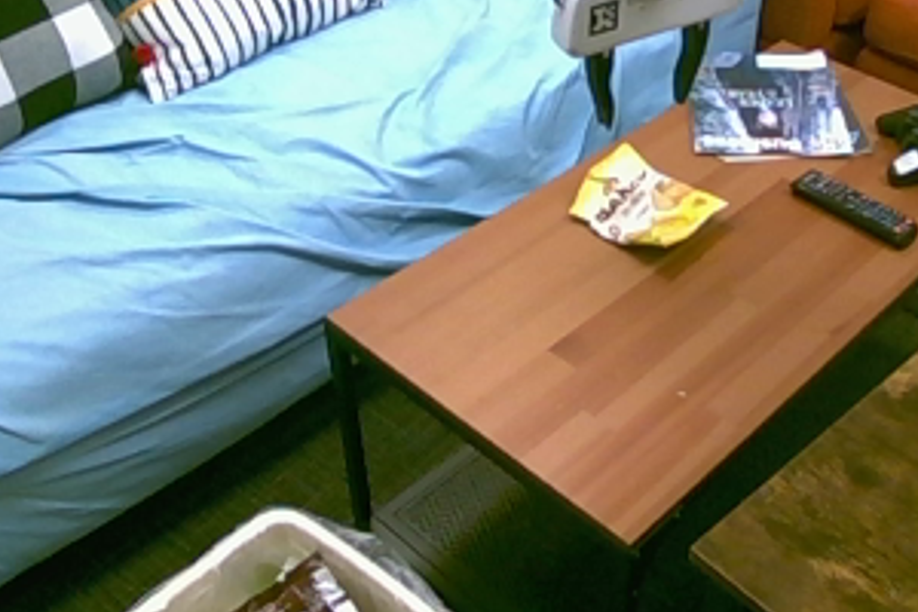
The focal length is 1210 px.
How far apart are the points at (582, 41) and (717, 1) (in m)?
0.150
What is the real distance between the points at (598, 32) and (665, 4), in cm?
7.3
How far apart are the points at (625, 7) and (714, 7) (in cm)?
10.5
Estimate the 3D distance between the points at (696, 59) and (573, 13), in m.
0.174
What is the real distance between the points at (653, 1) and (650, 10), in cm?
0.9
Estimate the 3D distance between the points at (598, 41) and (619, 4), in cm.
3.8
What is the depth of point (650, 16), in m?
1.115
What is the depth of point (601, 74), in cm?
113.4
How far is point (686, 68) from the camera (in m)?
1.188
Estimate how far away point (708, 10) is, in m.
1.150
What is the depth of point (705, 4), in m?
1.144
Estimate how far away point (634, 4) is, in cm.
109.7
